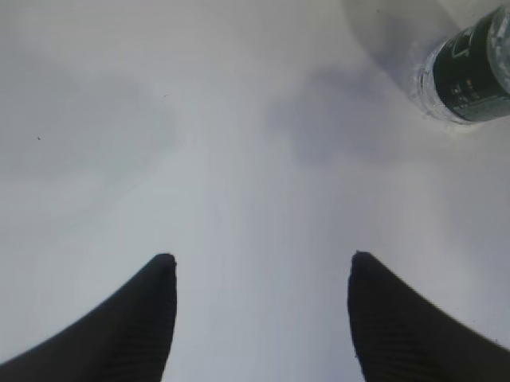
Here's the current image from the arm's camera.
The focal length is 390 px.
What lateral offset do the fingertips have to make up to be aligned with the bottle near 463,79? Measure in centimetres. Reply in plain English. Measured sideways from the fingers, the position of the bottle near 463,79 is 11.3 centimeters to the right.
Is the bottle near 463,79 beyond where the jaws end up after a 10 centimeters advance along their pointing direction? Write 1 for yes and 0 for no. 1
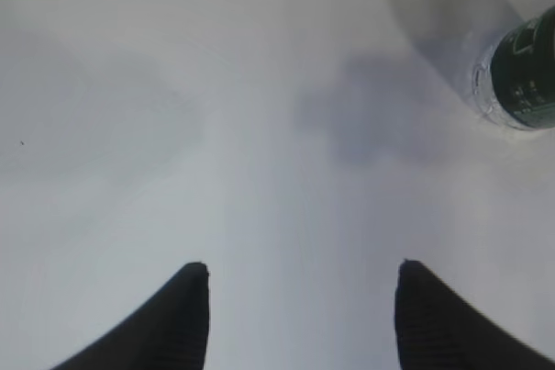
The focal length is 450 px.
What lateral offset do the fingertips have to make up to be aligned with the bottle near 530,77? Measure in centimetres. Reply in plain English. Measured sideways from the fingers, the position of the bottle near 530,77 is 10.7 centimeters to the right.
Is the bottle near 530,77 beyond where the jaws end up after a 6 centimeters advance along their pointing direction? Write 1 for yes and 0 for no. 1
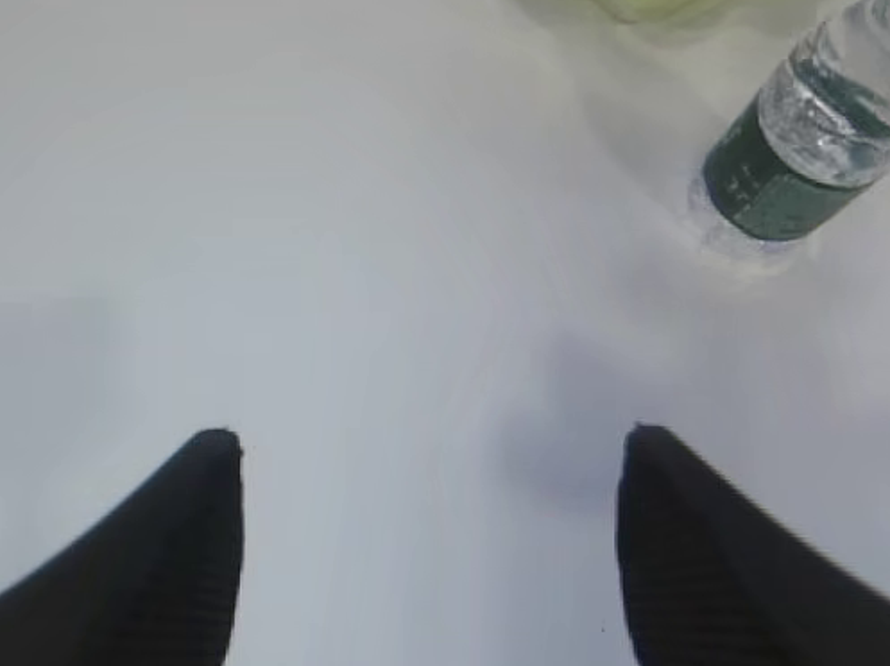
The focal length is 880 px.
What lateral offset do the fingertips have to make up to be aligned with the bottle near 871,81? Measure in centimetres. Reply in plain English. Measured sideways from the fingers, the position of the bottle near 871,81 is 15.4 centimeters to the right.
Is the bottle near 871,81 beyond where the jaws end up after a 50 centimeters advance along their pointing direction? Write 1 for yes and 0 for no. 0
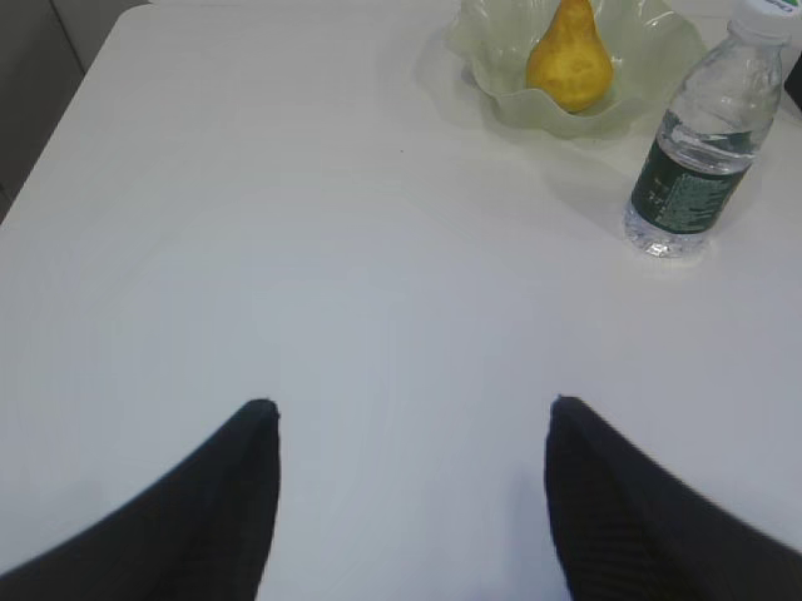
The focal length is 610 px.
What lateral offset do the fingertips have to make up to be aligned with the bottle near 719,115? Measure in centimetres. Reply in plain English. Measured sideways from the fingers, the position of the bottle near 719,115 is 18.0 centimeters to the right.
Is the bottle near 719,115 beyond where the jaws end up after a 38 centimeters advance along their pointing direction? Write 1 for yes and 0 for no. 0
